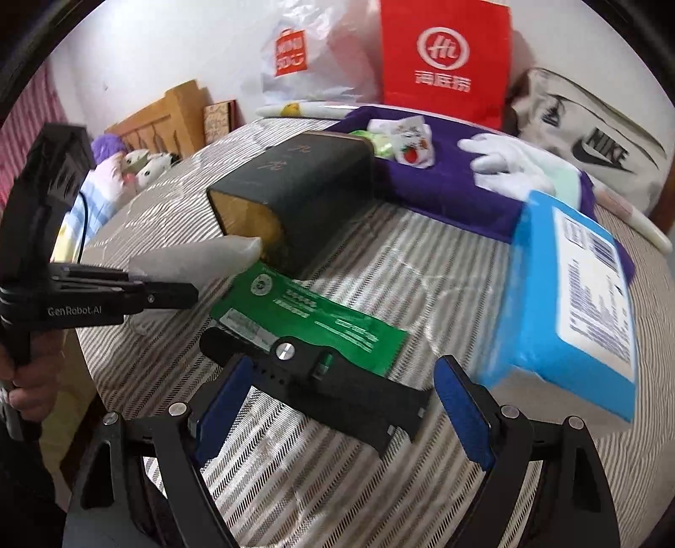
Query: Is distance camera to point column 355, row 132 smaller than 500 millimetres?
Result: yep
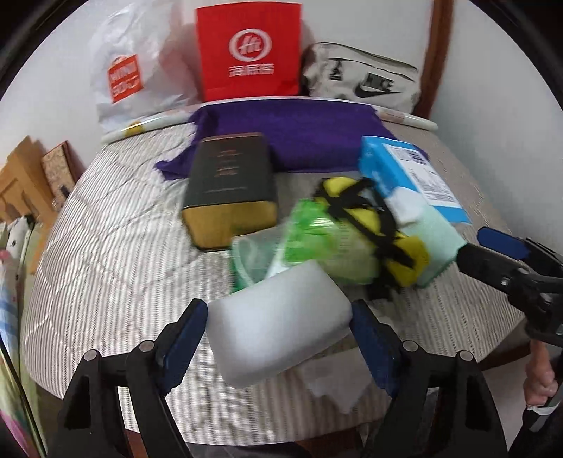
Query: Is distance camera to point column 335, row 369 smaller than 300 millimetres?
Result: yep
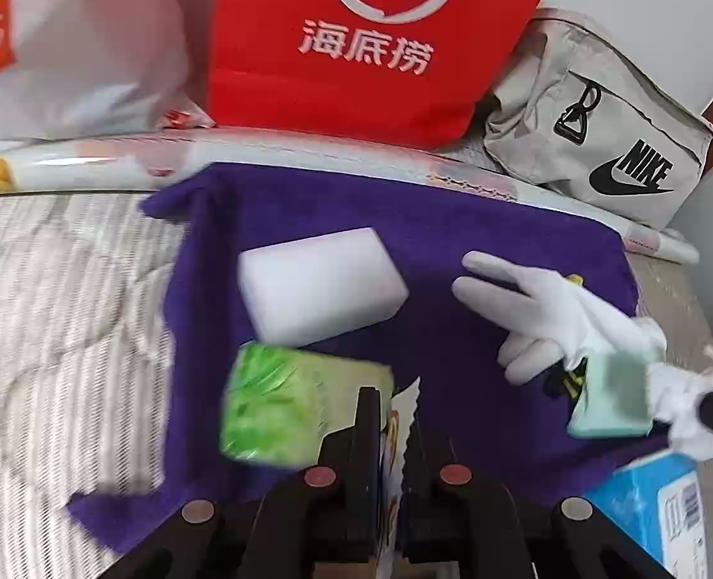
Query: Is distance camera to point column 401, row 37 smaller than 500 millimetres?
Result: yep
